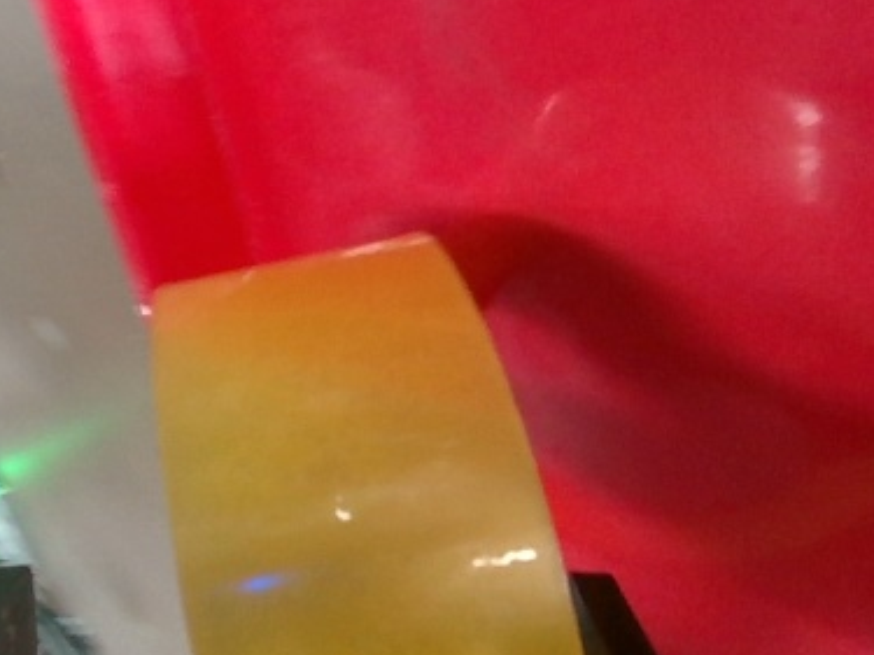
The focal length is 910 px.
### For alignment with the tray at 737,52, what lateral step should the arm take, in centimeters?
Right by 5.9 centimeters.

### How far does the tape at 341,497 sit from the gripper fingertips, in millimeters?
54 millimeters.

